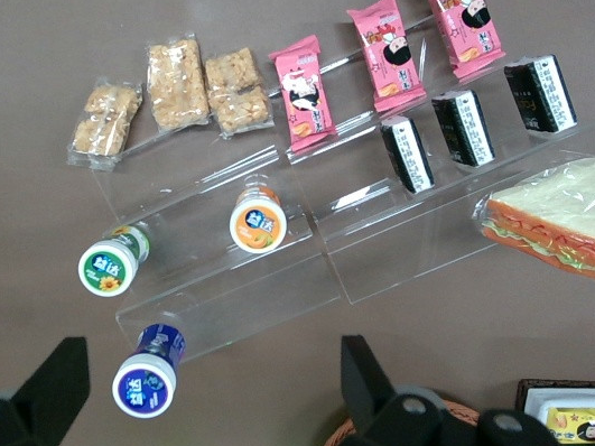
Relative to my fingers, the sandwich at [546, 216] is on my right.
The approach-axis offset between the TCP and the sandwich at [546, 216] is 20.8 cm.
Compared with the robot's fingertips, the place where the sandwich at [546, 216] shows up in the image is higher.
